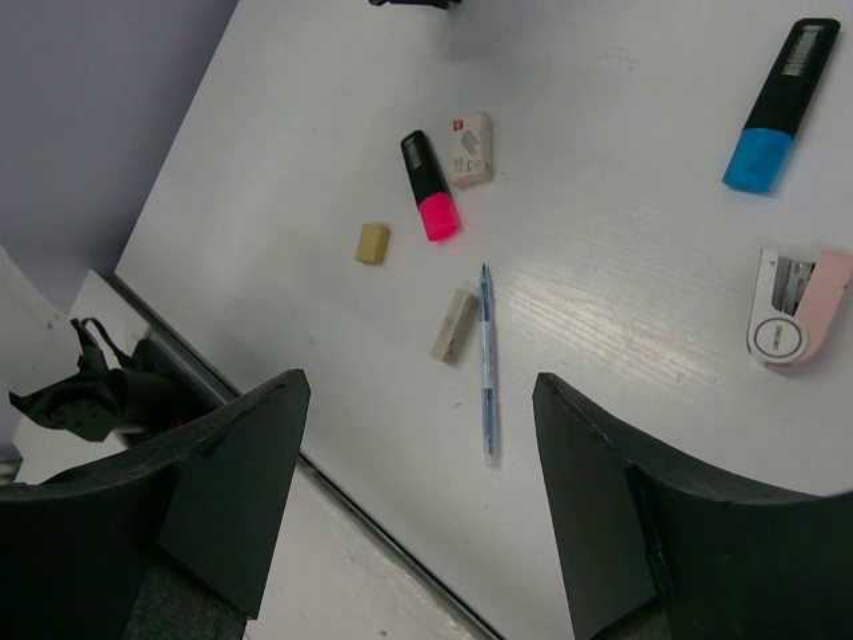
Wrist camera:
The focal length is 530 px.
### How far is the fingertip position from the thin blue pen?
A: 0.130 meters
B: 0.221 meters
B

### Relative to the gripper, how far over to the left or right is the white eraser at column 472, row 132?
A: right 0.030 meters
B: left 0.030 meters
A

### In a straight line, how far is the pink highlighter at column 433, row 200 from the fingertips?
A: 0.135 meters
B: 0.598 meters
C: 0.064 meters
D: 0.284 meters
D

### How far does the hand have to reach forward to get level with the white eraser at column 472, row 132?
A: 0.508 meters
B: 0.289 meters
B

